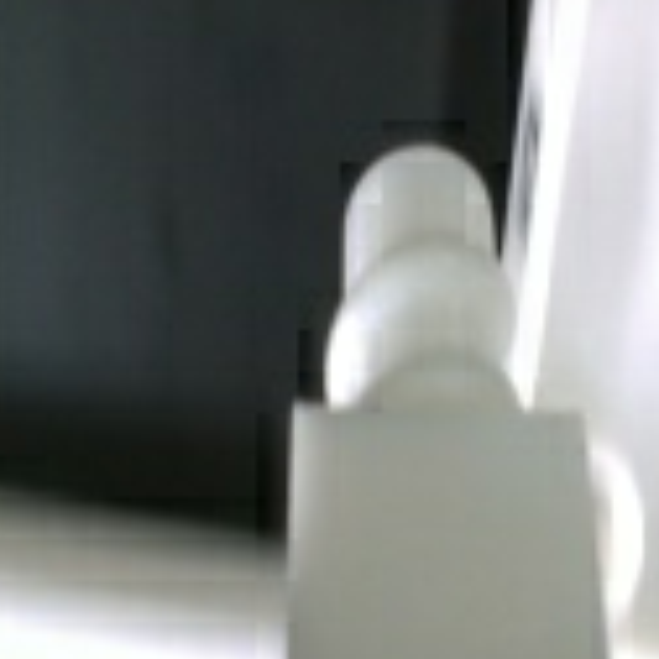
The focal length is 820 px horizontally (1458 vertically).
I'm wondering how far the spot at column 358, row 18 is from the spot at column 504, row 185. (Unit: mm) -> Around 49mm.
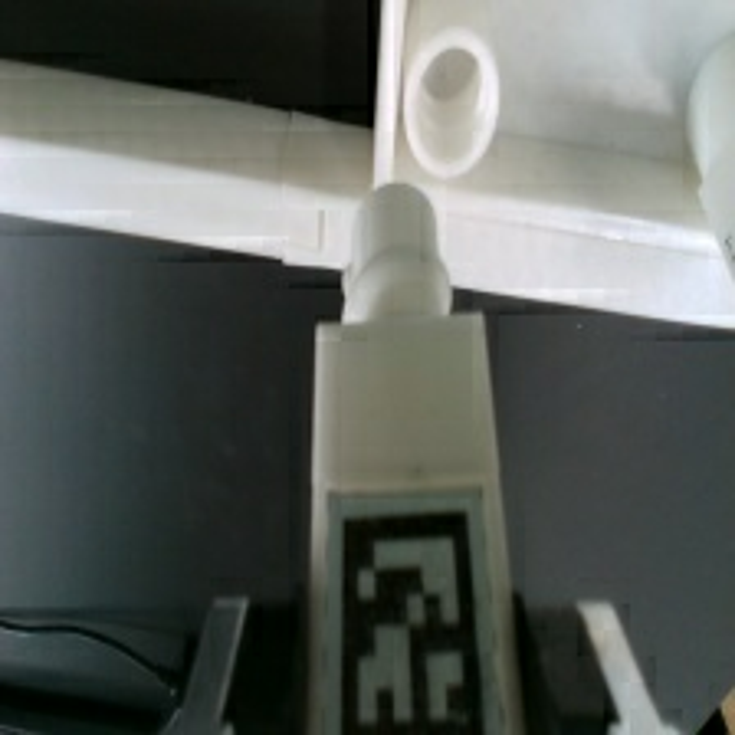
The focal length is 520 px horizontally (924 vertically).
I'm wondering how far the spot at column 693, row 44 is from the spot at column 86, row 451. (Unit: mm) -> Around 322mm.
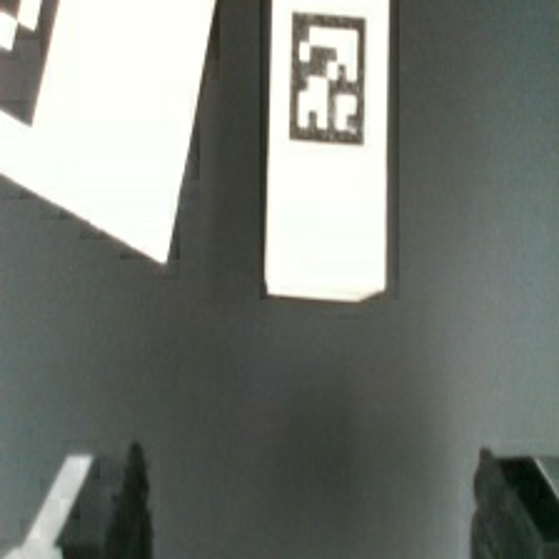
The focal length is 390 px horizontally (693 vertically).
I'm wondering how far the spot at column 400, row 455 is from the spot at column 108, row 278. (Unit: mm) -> Around 104mm.
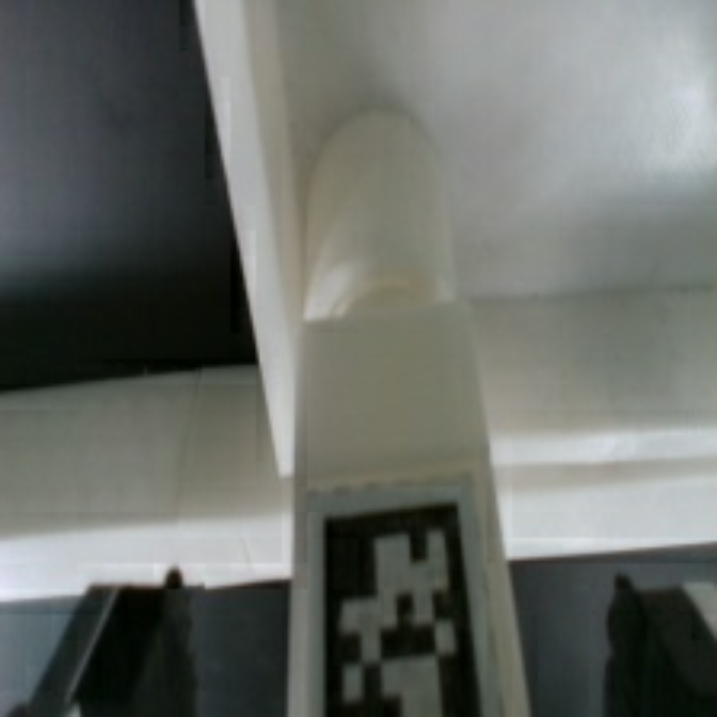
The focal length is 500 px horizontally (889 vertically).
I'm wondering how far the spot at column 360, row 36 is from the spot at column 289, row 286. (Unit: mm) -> Around 33mm.
